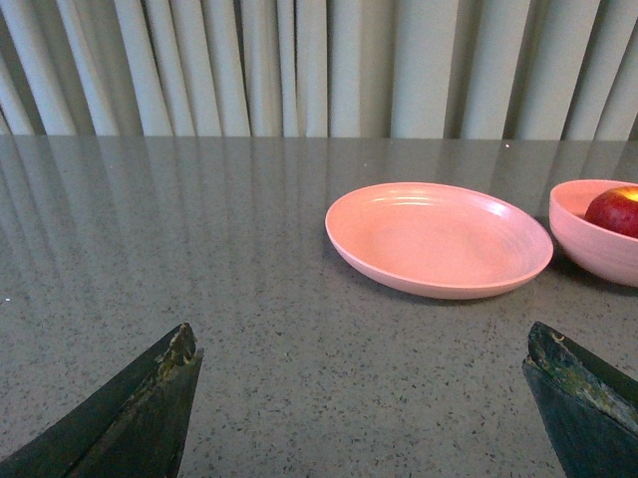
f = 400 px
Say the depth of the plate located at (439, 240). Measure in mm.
Somewhere near 379 mm.
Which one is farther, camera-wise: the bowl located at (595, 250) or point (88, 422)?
It would be the bowl located at (595, 250).
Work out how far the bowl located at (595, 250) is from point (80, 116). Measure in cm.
Estimated: 82 cm.
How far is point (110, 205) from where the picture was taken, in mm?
It's about 460 mm away.
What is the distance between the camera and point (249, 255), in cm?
36 cm or so.
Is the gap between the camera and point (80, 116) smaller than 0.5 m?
No.
